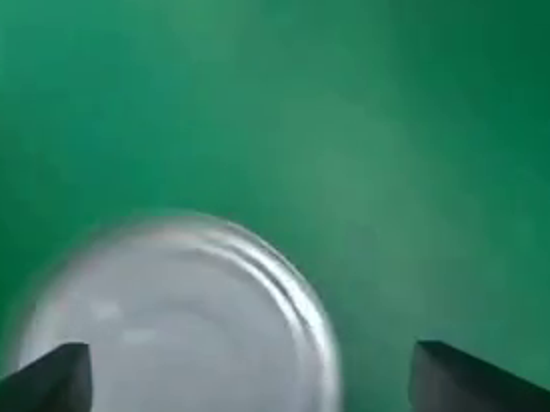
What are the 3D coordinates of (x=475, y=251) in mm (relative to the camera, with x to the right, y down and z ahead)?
(54, 13, 185)

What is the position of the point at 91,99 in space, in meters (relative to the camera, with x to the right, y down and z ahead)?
(-0.064, -0.037, 0.221)

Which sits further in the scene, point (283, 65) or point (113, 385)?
point (283, 65)

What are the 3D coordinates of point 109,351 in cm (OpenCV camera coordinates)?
(-4.9, 4.3, 18.5)

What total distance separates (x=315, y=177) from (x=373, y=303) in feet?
0.138

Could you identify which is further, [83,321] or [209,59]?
[209,59]

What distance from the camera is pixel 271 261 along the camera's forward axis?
18.9cm

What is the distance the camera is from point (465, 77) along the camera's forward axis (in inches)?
8.02

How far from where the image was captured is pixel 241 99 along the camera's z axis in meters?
0.212

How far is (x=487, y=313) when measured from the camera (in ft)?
0.585

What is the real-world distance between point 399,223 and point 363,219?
0.40 inches

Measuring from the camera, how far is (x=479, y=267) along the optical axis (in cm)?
18.3

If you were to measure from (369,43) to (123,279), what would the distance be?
107mm

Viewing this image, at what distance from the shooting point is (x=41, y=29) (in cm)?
23.5

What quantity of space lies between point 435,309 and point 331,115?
0.219 feet

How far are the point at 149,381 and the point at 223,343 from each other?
2.4 cm

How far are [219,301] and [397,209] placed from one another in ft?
0.189

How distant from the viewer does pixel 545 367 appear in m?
0.172

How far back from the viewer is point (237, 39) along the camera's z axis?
221mm

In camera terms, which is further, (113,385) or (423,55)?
(423,55)

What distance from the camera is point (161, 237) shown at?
197mm
